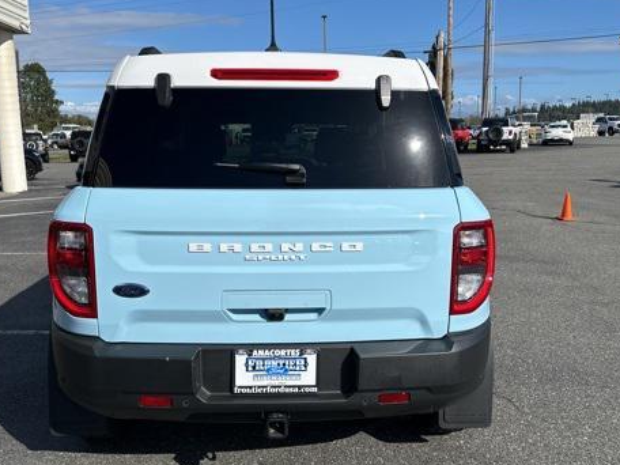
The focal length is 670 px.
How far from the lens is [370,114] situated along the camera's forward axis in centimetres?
308

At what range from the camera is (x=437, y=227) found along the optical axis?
2.88m

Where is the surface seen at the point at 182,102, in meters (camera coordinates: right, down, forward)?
(-0.57, -0.59, 3.05)

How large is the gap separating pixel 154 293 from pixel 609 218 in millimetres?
11773

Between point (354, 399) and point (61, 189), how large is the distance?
19.5 metres

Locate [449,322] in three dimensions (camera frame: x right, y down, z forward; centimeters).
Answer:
(61, 40, 297)

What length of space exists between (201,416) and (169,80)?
149 centimetres

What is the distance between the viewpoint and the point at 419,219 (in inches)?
113

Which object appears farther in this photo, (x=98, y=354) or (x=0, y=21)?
(x=0, y=21)

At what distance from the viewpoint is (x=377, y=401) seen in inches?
113

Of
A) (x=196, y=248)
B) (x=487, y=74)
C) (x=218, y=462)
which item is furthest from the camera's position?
(x=487, y=74)

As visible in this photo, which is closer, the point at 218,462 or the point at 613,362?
the point at 218,462

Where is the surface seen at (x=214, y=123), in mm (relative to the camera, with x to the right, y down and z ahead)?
(-431, -491, 3035)

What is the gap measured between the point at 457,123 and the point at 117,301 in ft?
9.23

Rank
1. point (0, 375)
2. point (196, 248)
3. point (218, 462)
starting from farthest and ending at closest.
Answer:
point (0, 375)
point (218, 462)
point (196, 248)

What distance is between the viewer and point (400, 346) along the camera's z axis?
2.90 meters

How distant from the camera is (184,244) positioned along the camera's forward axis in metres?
2.77

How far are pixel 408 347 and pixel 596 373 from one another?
8.17 feet

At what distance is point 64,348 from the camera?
9.44 ft

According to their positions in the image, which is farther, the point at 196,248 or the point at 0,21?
the point at 0,21

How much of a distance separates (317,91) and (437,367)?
52.7 inches

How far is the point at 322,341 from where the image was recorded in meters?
2.85

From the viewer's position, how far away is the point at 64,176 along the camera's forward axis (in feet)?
90.9
